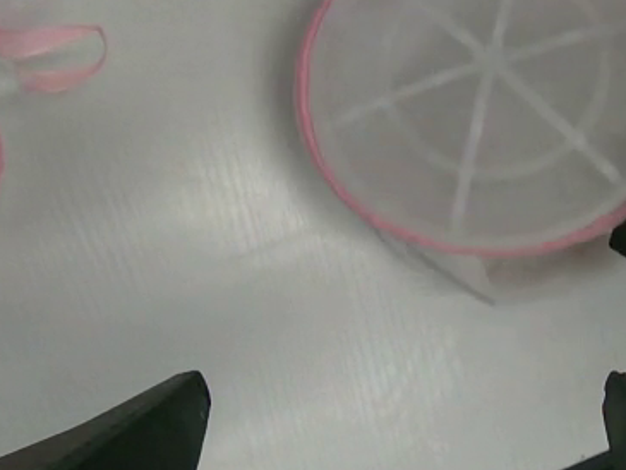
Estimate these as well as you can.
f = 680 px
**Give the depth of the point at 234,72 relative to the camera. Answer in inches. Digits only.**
12.6

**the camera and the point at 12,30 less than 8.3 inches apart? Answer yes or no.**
No

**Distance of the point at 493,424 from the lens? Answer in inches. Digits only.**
14.2

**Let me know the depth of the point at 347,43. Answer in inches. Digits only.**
12.8

